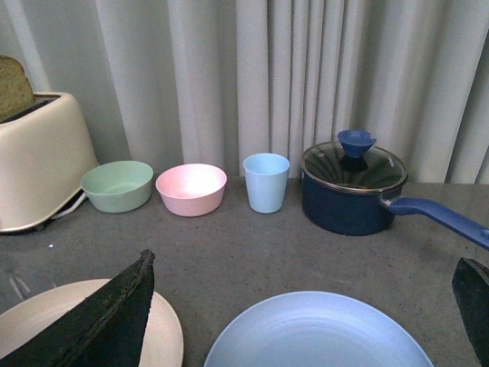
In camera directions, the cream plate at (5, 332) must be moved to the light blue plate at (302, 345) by 308mm right, 19mm down and 16mm forward.
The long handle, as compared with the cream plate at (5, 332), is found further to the right in the image.
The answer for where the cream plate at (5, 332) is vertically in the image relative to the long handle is down.
